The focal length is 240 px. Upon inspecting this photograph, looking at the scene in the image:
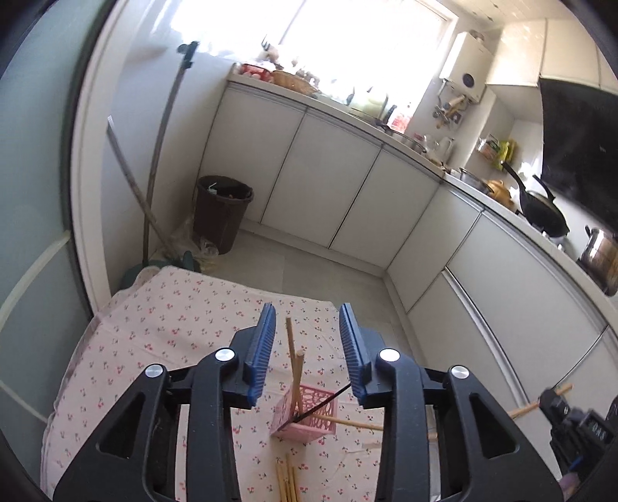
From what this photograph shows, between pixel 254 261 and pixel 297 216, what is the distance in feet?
1.047

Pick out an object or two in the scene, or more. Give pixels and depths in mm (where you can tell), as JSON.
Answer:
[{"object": "pink lattice holder", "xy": [307, 422]}, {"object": "cherry-print cloth", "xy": [154, 328], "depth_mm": 374}, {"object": "brown bin", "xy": [222, 212], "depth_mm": 902}]

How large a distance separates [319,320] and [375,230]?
83.1cm

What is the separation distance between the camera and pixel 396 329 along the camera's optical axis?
3.671 feet

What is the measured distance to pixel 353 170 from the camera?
110.1cm

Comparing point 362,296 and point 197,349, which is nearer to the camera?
point 197,349

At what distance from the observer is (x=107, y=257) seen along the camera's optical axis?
0.496 m

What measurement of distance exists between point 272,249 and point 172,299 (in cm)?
83.5

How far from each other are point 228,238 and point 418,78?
1.688 m

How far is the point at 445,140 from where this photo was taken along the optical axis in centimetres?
138.3

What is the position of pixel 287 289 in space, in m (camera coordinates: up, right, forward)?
(-0.166, -0.092, 1.063)

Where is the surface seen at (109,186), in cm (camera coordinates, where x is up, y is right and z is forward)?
(16.0, -48.4, 41.4)

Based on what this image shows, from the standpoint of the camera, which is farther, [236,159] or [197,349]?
[236,159]

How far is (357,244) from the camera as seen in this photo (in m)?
1.334

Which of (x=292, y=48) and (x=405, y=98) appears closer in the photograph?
(x=292, y=48)

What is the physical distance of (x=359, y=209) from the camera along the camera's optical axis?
1.214 metres

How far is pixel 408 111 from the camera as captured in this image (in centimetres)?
140.2

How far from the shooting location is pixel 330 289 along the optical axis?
1.187 metres
